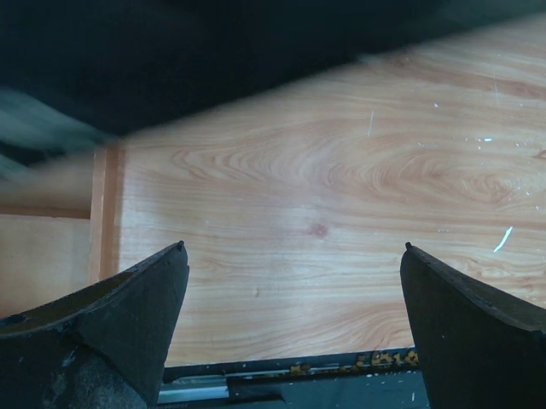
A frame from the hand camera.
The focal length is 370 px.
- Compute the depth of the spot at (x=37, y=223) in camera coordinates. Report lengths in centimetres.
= 26.8
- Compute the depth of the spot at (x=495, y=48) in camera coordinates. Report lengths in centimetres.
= 34.6
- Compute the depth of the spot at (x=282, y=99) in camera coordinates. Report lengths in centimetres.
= 30.3
